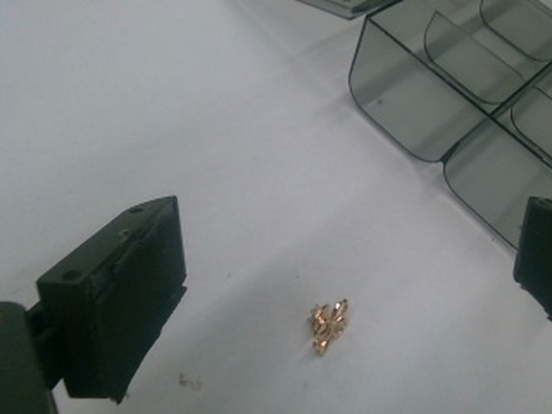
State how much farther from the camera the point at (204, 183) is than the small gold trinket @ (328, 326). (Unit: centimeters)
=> The point at (204, 183) is 2.4cm farther back.
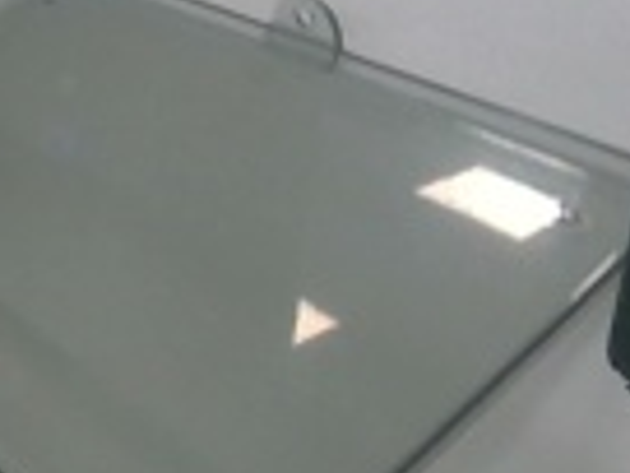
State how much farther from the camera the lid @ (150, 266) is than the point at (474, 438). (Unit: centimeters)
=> The lid @ (150, 266) is 3.6cm farther back.
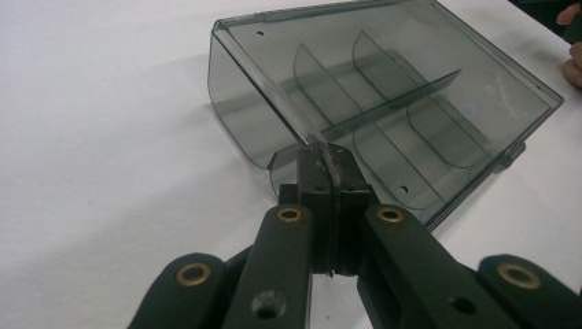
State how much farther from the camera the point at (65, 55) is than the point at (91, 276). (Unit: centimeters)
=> The point at (65, 55) is 4.9cm farther back.
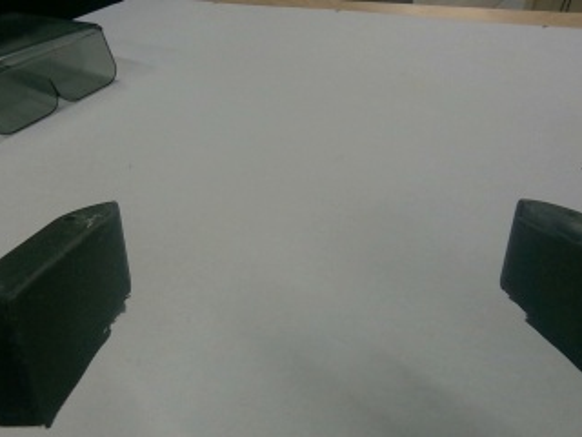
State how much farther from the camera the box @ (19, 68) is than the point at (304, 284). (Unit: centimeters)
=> The box @ (19, 68) is 14.0cm farther back.
